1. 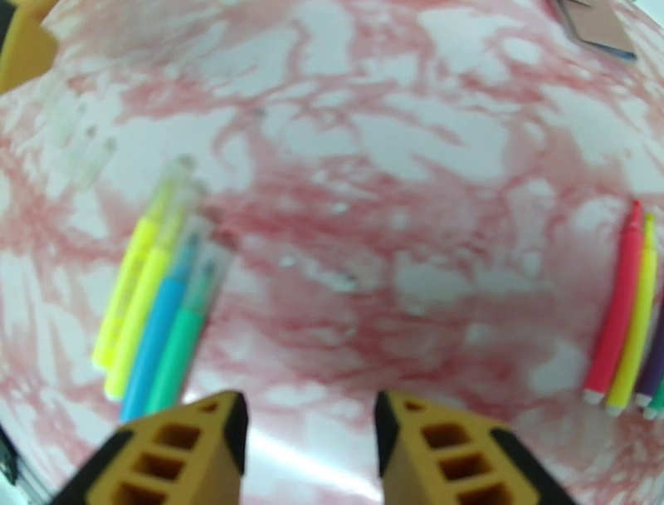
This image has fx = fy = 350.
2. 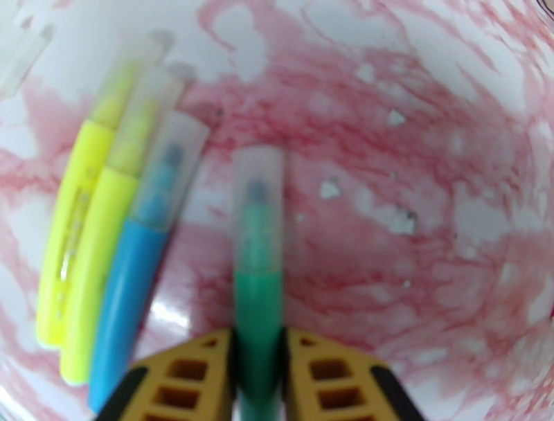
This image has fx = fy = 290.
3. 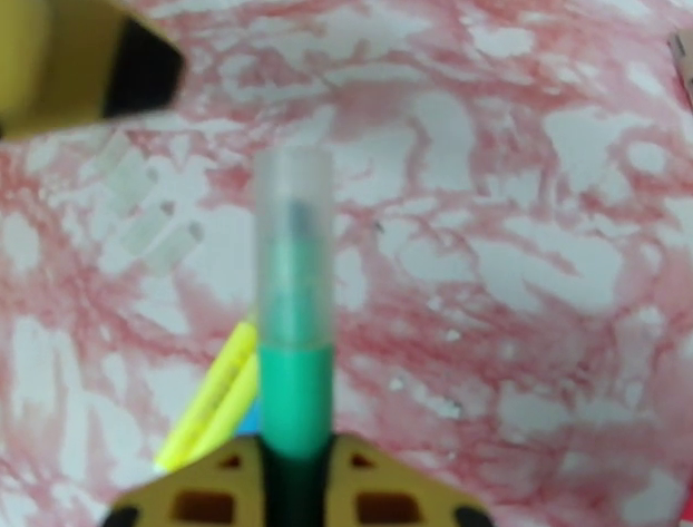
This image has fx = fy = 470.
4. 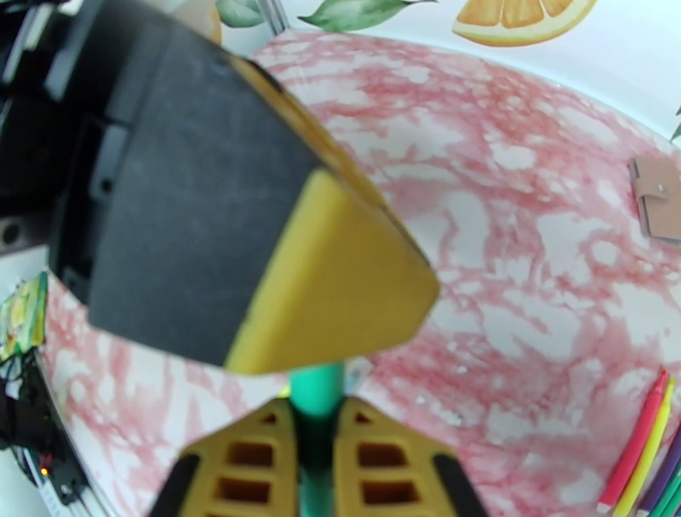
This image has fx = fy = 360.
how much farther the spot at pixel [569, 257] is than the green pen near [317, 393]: 16.3 centimeters.
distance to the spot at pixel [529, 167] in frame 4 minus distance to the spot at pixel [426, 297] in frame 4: 23.5 centimeters.
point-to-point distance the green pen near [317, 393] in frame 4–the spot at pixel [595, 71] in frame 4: 50.8 centimeters.
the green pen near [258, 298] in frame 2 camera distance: 8.2 centimeters.
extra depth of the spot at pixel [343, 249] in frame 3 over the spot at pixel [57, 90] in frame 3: 16.1 centimeters.
